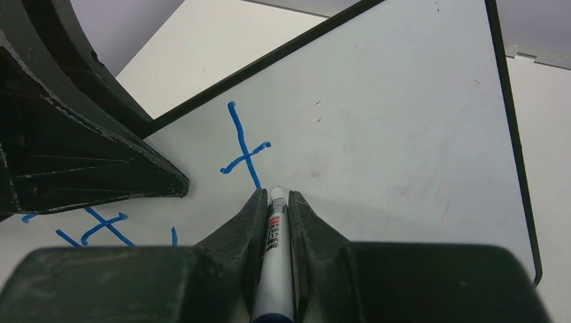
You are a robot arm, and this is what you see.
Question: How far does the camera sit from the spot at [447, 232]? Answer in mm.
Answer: 225

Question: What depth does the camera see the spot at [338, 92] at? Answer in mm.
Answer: 174

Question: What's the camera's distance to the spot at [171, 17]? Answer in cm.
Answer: 66.3

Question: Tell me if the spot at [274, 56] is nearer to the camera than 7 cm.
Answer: no

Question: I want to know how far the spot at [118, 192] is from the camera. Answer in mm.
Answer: 160

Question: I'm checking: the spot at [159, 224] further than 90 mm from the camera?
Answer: yes

